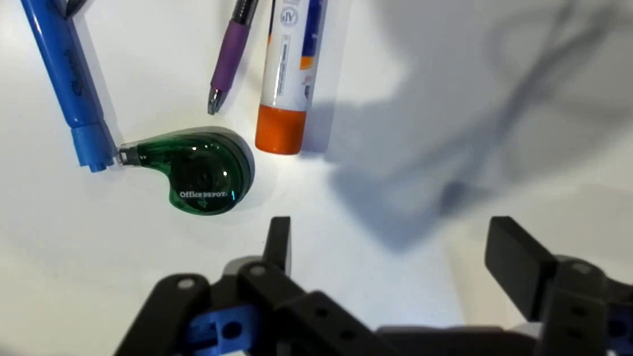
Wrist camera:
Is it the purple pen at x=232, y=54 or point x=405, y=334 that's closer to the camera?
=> point x=405, y=334
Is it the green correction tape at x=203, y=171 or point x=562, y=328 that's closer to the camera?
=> point x=562, y=328
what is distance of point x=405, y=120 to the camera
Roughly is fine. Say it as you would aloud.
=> twenty-six centimetres
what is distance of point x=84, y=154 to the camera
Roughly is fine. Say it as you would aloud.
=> twenty-six centimetres
